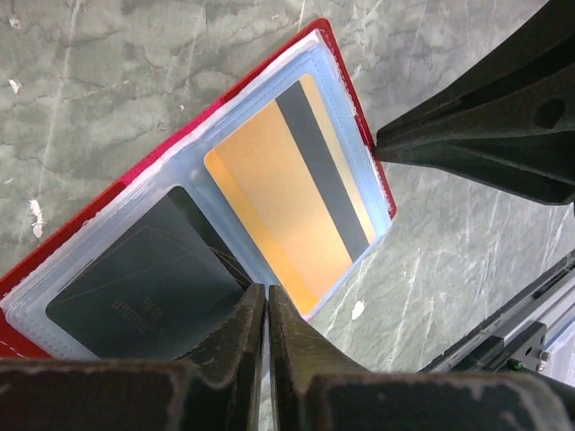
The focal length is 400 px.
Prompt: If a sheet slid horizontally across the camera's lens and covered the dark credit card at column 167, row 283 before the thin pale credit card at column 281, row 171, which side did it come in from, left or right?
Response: left

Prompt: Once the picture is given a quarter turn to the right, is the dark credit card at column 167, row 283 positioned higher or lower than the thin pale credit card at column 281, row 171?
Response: higher

